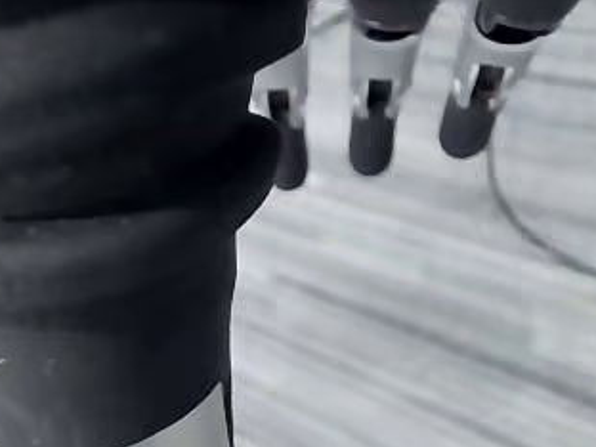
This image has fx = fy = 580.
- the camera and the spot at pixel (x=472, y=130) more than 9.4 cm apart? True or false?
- True
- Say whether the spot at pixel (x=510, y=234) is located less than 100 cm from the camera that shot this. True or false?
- True
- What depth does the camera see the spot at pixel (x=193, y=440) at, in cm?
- 7 cm
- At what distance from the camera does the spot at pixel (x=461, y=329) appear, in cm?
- 63 cm
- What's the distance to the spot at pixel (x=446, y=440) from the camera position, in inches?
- 25 in
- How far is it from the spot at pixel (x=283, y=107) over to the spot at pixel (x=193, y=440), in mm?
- 107 mm
